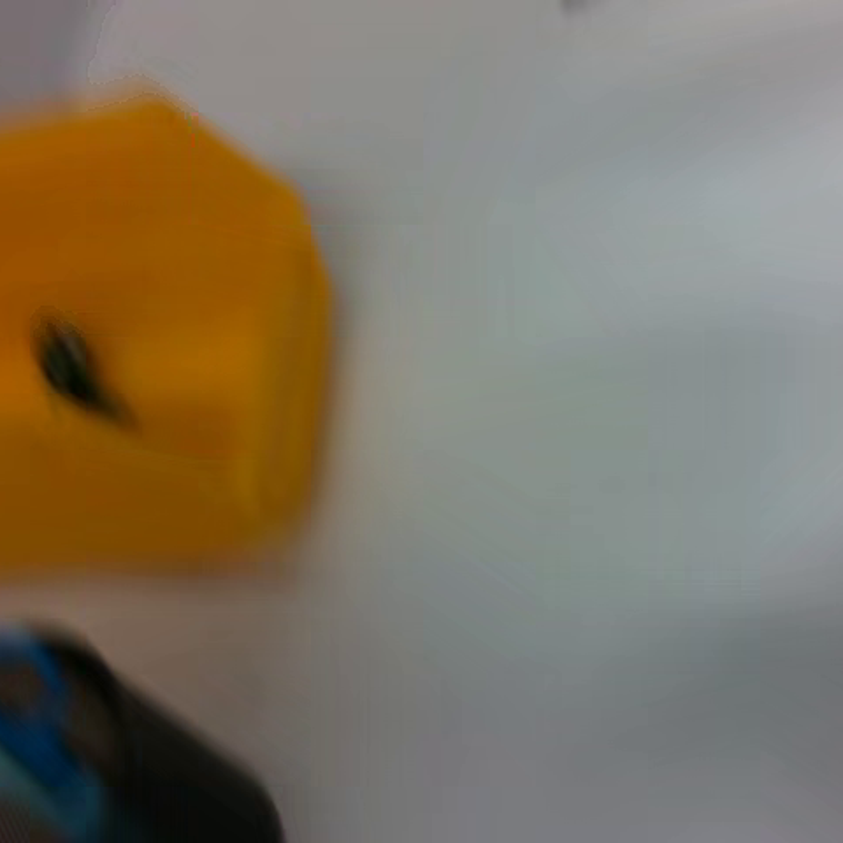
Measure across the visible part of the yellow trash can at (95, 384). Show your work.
Physical size ≈ 18.1 cm
Endpoints: (95, 109), (95, 568)
Apparent size = 568 - 109 = 459 px
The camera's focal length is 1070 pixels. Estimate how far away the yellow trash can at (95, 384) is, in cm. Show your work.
Distance from the camera = focal length × physical size / apparent size = 1070 × 18.1 / 459 = 42.2 cm
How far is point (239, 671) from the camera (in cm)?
41.4
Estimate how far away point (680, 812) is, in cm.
33.2
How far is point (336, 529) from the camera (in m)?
0.44
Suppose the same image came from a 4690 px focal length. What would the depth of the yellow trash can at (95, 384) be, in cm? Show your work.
Distance from the camera = focal length × physical size / apparent size = 4690 × 18.1 / 459 = 184.9 cm
